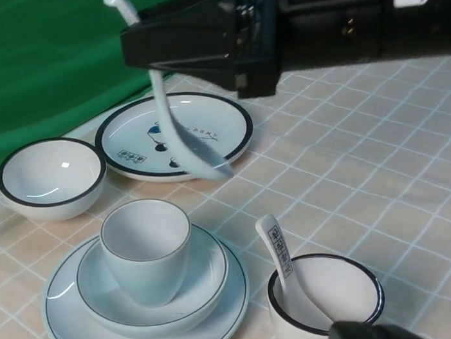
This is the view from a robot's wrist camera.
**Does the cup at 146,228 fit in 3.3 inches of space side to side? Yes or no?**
yes

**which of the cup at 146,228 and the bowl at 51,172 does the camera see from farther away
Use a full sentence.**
Depth comparison of the cup at 146,228 and the bowl at 51,172: the farther is the bowl.

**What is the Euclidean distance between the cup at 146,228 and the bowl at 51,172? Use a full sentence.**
The cup at 146,228 and the bowl at 51,172 sit about 7.6 inches from each other.

